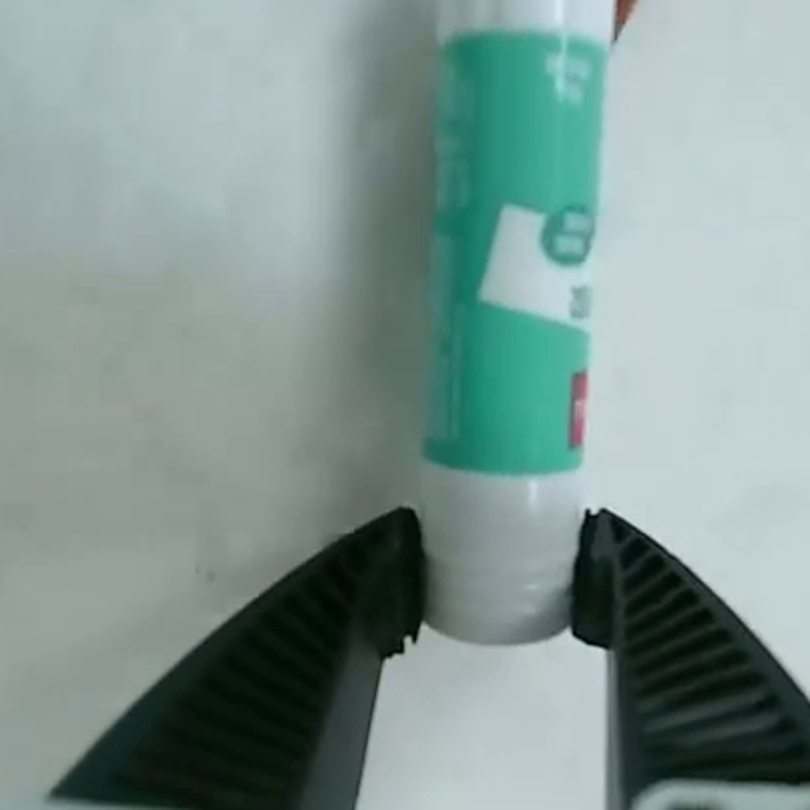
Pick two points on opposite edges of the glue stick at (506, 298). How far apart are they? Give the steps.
Actual size: about 2.4 cm
Endpoints: (429, 294), (590, 304)
Size in the image = sqrt((590 - 429)^2 + (304 - 294)^2) = 161 px
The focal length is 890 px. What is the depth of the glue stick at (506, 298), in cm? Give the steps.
Distance = focal length * actual size / size in the image = 890 * 2.4 / 161 = 13.3 cm
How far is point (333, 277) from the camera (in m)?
0.152
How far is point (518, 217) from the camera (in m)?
0.125
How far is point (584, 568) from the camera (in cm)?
13.1
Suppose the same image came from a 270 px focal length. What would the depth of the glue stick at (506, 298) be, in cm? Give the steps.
Distance = focal length * actual size / size in the image = 270 * 2.4 / 161 = 4.0 cm
